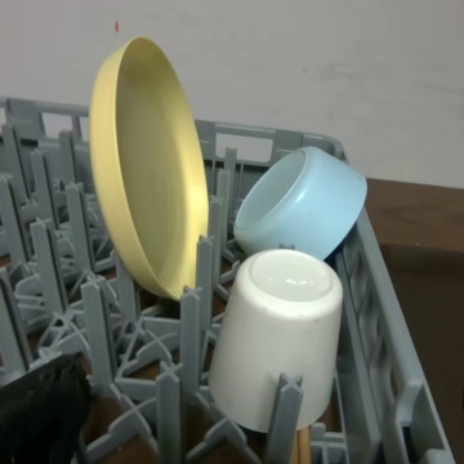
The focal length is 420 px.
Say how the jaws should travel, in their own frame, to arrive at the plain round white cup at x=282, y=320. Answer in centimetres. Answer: 0.5 right, 5.7 down, 9.6 forward
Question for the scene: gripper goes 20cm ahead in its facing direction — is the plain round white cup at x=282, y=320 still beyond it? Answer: no
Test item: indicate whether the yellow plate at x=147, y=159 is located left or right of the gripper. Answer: left
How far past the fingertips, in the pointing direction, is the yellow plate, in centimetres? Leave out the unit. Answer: 24.6
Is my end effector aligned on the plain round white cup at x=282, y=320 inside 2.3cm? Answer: no
